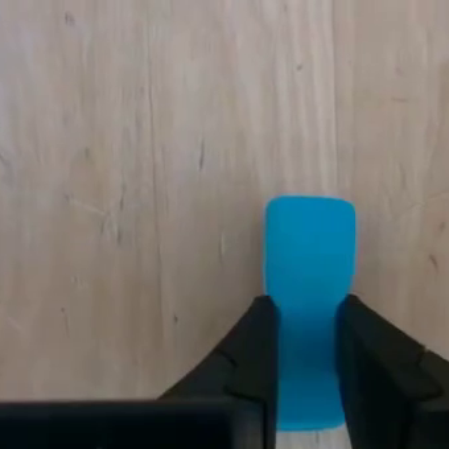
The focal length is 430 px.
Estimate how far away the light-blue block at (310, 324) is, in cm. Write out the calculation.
True size ~ 5.2 cm
Opposite edges: (310, 197), (310, 431)
Size in the image = 431 - 197 = 234 px
Distance = focal length * true size / size in the image = 430 * 5.2 / 234 = 9.6 cm
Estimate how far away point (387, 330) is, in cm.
8.3
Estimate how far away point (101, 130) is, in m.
0.096
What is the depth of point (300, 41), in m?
0.099
